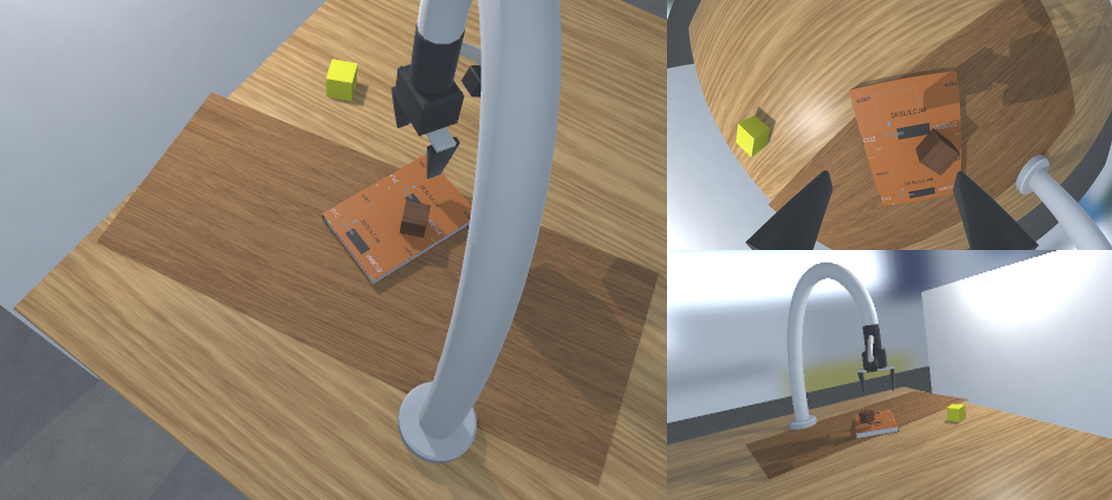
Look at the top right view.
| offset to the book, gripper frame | 1.2cm to the right, then 0.2cm up, then 9.3cm forward |
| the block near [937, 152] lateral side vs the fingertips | right |
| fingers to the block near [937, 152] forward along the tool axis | 6.1cm |
